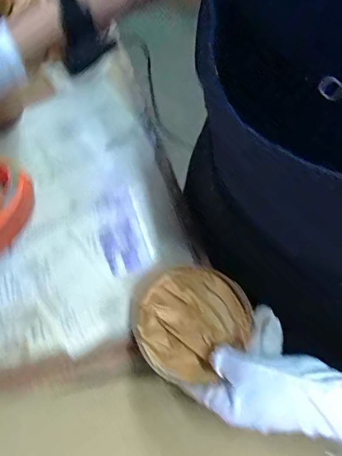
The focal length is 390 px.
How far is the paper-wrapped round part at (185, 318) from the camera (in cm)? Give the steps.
Edge pixels: (132, 328), (252, 328)
Physical size ≈ 11.4 cm
Size in pixels = 252 − 132 = 120 px
Depth = focal length × physical size / size in pixels = 390 × 11.4 / 120 = 37.0 cm
